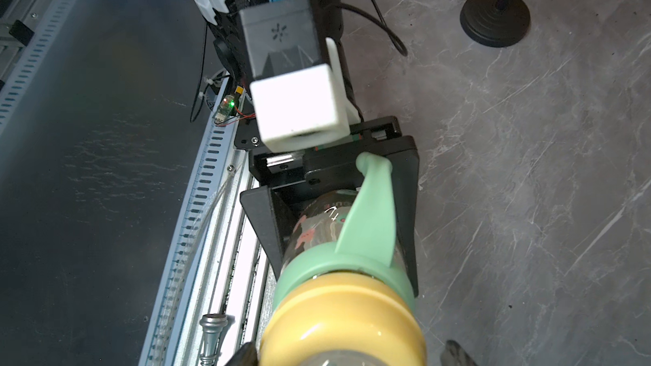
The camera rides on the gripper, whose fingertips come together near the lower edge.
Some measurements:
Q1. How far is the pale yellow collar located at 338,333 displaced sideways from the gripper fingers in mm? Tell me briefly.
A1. For the pale yellow collar located at 338,333: 4 millimetres left.

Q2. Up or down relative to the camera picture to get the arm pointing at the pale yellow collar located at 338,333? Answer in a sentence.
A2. Go up to aim at the pale yellow collar located at 338,333.

